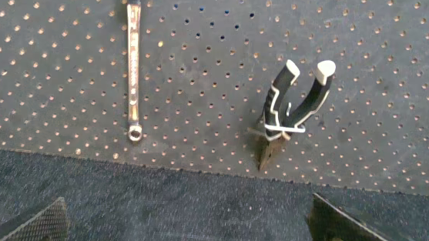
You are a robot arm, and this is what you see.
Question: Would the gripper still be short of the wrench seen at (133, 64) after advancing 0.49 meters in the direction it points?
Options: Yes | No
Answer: No

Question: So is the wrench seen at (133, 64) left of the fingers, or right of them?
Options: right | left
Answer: left

